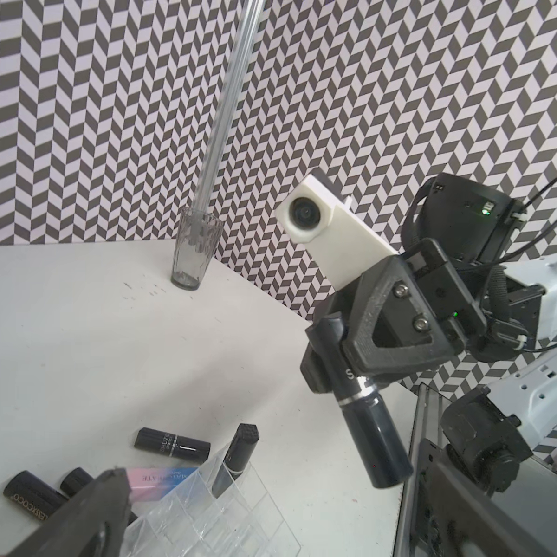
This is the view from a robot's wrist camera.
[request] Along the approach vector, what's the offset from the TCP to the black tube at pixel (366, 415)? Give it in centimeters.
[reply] 4.5 centimetres.
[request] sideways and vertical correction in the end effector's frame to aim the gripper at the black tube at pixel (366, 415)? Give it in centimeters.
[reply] Right by 4.6 centimetres / down by 2.3 centimetres.
